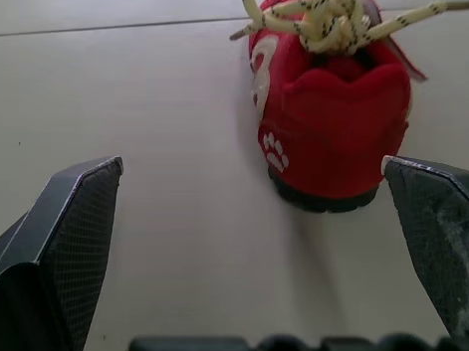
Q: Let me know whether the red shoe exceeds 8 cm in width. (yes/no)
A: no
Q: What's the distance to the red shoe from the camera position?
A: approx. 13.7 cm
